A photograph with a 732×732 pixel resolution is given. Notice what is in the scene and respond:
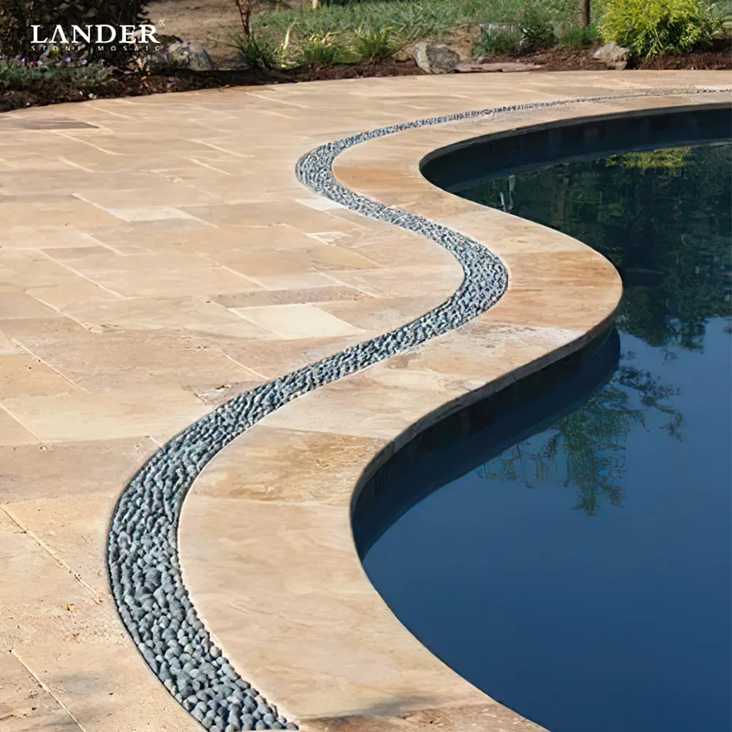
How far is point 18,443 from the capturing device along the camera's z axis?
134 inches

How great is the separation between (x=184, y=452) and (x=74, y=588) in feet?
2.60

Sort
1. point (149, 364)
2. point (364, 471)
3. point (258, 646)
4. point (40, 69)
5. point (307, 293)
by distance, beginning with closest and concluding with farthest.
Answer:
1. point (258, 646)
2. point (364, 471)
3. point (149, 364)
4. point (307, 293)
5. point (40, 69)

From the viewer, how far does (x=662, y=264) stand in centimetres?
610

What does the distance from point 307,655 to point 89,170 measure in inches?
222

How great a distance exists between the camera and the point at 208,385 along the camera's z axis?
3889mm

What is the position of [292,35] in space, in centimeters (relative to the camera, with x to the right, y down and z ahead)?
(-90, -402, 1383)

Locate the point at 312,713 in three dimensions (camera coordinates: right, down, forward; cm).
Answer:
(-10, 67, 219)

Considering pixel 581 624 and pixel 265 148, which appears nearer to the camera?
pixel 581 624

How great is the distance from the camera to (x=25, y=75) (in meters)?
10.3

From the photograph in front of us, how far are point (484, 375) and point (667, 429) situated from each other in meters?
0.67

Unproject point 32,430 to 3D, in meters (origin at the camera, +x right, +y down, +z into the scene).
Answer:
(-1.03, 0.20, 3.50)

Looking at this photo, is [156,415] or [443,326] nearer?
[156,415]

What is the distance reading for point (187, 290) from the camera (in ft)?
16.1

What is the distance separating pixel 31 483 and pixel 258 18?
1459cm

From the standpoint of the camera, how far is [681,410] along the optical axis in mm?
4141

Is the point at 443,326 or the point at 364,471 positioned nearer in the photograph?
the point at 364,471

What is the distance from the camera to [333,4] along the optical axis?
16234 mm

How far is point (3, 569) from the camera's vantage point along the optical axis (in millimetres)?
2713

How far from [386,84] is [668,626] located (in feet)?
30.4

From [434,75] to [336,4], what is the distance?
486 cm

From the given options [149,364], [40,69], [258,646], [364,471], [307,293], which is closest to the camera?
[258,646]

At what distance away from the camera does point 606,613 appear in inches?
113
